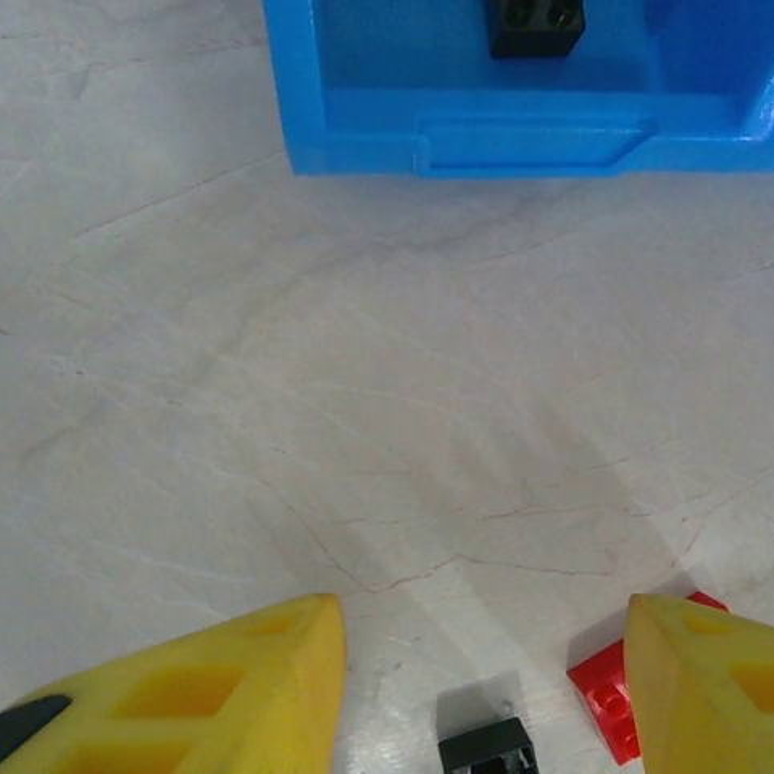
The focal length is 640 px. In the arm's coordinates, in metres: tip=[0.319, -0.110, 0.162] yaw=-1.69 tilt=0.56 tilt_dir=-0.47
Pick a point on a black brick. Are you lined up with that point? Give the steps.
Black brick: at (489, 750)
Where the gripper would land: (400, 513)
Gap right in the image ≈ 0.029 m
Gap up in the image ≈ -0.082 m
Image right, in the arm's axes = (cos(yaw), sin(yaw)) = (cos(-1.69), sin(-1.69)) = (-0.119, -0.993)
Image up, in the arm's axes = (-sin(yaw), cos(yaw)) = (0.993, -0.119)
Move = gap right × image right + gap up × image up = 0.029 × (-0.119, -0.993) + (-0.082) × (0.993, -0.119) = (-0.085, -0.019) m
Target = tip + move = (0.319, -0.110) + (-0.085, -0.019) = (0.234, -0.129) m
Length of the move = √((-0.085)² + (-0.019)²) = 0.087 m
Lined up (within 0.02 m)? 0.087 ≥ 0.02, so no
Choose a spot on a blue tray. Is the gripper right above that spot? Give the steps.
Blue tray: at (505, 149)
Where the gripper would land: (400, 513)
Gap right in the image ≈ 0.030 m
Gap up in the image ≈ 0.120 m
Image right, in the arm's axes = (cos(yaw), sin(yaw)) = (cos(-1.69), sin(-1.69)) = (-0.119, -0.993)
Image up, in the arm's axes = (-sin(yaw), cos(yaw)) = (0.993, -0.119)
Move = gap right × image right + gap up × image up = 0.030 × (-0.119, -0.993) + 0.120 × (0.993, -0.119) = (0.116, -0.044) m
Target = tip + move = (0.319, -0.110) + (0.116, -0.044) = (0.435, -0.154) m
Length of the move = √(0.116² + (-0.044)²) = 0.124 m
Lined up (within 0.02 m)? 0.124 ≥ 0.02, so no
